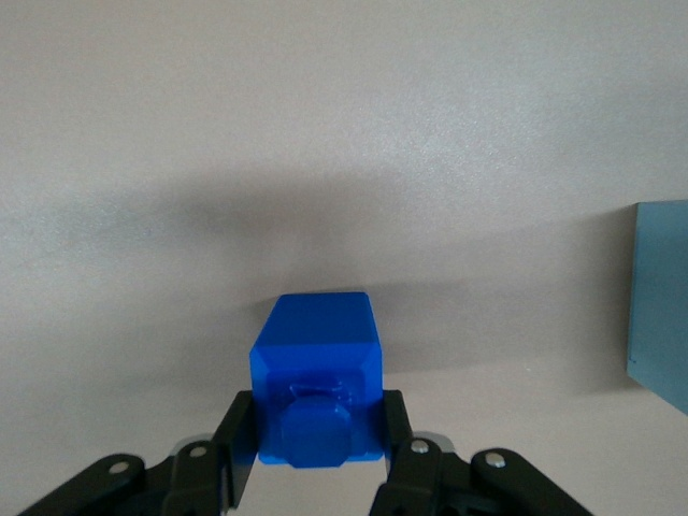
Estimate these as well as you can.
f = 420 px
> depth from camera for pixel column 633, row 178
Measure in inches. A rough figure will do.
about 8 in
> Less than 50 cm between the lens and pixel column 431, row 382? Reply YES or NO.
YES
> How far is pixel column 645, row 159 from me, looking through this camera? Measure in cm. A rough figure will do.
about 20 cm
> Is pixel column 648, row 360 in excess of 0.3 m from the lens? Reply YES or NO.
NO
